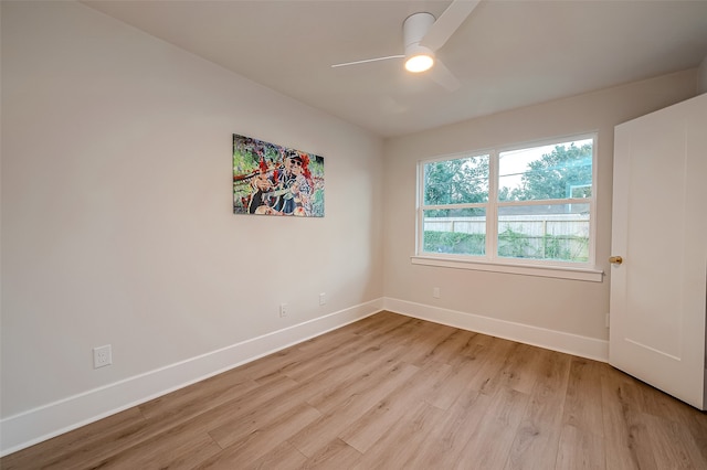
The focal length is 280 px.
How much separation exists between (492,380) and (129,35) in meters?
3.57

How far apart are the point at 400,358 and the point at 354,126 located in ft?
8.94

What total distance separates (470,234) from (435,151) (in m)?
1.15

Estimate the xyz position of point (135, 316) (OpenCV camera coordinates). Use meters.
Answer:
(-1.47, 0.55, 1.87)

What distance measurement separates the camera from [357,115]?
10.5ft

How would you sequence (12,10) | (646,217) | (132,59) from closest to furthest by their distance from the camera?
(12,10), (132,59), (646,217)

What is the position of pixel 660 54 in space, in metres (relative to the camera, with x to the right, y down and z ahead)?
(2.23, -1.31, 2.02)

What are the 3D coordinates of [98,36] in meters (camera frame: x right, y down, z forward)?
(-1.56, -1.22, 1.70)

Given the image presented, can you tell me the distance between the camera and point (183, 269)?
82.1 inches

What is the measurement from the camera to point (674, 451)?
1.50 metres

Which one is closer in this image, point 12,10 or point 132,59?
point 12,10

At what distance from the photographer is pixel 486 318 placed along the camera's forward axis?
124 inches

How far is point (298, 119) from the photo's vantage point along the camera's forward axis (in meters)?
2.85

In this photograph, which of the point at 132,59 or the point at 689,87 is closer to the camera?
the point at 132,59

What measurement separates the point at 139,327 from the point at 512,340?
3363mm

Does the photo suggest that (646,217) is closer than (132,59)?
No

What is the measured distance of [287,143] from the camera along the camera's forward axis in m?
2.75

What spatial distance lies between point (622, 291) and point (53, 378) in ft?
13.2

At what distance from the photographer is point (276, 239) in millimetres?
2699

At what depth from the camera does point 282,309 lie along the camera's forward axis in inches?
108

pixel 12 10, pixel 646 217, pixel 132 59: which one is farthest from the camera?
pixel 646 217

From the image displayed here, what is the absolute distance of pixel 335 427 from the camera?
1667mm

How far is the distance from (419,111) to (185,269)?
9.01 feet
